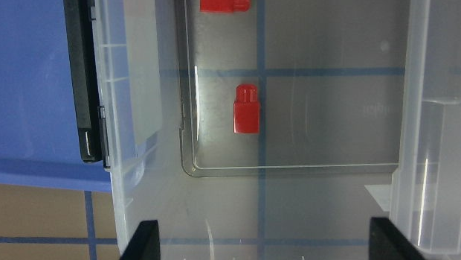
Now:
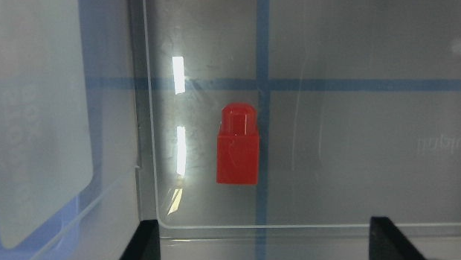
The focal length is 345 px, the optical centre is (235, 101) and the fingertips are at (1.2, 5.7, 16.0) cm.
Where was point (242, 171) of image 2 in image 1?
[249, 124]
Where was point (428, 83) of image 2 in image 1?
[367, 70]
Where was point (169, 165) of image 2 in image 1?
[201, 125]
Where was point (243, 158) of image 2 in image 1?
[249, 116]
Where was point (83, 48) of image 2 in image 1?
[158, 51]
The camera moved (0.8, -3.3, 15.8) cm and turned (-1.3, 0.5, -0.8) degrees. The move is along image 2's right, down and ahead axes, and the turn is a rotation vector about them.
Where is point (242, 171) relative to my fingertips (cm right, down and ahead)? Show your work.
In image 1: (249, 124)
Lens distortion: small
Without the rotation = (249, 124) rotated by (1.3, -0.5, 0.8) degrees = (246, 116)
Parallax in y = 116 - 171 = -55 px
Pixels from centre = 116 - 101 = 15 px
Depth = (focal length * move down - pixels from centre * move ahead) / parallax = (345 * (-3.3) - 15 * 15.8) / (-55) = (-1138.5 - 237) / (-55) = -1375.5 / (-55) = 25.0 cm
Right of the camera = (x - centre x) * depth / focal length = (242 - 235) * 25.0 / 345 = 0.5 cm
Down from the camera = (y - centre y) * depth / focal length = (171 - 101) * 25.0 / 345 = 5.1 cm
From the fingertips = (right, down, depth) - fingertips = (0.5, 5.1, 25.0) - (1.2, 5.7, 16.0) = (-0.7, -0.6, 9.0) cm
Between the fingers? no
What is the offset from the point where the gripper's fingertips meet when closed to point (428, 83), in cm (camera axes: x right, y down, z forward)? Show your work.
In image 1: (367, 70)
Lens distortion: small
Without the rotation = (367, 70) rotated by (1.3, -0.5, 0.8) degrees = (364, 64)
Parallax in x = 364 - 428 = -64 px
Pixels from centre = 364 - 235 = 129 px
Depth = (focal length * move right - pixels from centre * move ahead) / parallax = (345 * 0.8 - 129 * 15.8) / (-64) = (276 - 2038.2) / (-64) = -1762.2 / (-64) = 27.5 cm
Right of the camera = (x - centre x) * depth / focal length = (428 - 235) * 27.5 / 345 = 15.4 cm
Down from the camera = (y - centre y) * depth / focal length = (83 - 101) * 27.5 / 345 = -1.4 cm
From the fingertips = (right, down, depth) - fingertips = (15.4, -1.4, 27.5) - (1.2, 5.7, 16.0) = (14.2, -7.1, 11.5) cm
Between the fingers? no
